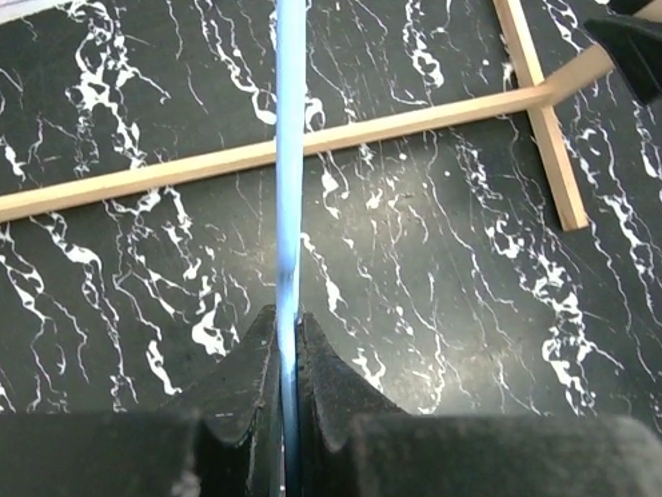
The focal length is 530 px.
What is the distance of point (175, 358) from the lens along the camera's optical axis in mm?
482

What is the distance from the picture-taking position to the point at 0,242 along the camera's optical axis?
1.508 ft

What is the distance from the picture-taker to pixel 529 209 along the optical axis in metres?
0.554

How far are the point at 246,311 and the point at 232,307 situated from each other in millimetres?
13

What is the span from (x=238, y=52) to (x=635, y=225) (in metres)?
0.452

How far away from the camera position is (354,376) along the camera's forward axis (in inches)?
3.64

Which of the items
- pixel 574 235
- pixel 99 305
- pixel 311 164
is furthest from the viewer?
pixel 574 235

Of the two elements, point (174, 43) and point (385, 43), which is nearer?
point (174, 43)

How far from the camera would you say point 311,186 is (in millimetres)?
515

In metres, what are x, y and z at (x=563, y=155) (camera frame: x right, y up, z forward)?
(0.232, 0.093, 0.537)

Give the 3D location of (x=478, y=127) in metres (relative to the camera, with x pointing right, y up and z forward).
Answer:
(0.151, 0.124, 0.550)

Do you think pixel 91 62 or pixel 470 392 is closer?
pixel 91 62

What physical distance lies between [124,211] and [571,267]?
454 mm

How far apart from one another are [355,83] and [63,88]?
0.283 meters

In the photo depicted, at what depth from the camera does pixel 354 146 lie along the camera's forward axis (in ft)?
1.722

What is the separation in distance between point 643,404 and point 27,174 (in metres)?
0.659

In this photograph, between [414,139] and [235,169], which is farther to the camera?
[414,139]

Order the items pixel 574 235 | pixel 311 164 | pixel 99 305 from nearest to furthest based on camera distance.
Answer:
pixel 99 305 < pixel 311 164 < pixel 574 235

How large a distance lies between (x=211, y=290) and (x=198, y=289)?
0.50 inches

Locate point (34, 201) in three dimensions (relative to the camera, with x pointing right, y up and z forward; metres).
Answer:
(-0.251, 0.040, 0.425)

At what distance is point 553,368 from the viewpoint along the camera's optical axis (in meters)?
0.548

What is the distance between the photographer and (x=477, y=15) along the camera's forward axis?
1.829ft

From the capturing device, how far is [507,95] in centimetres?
50.7
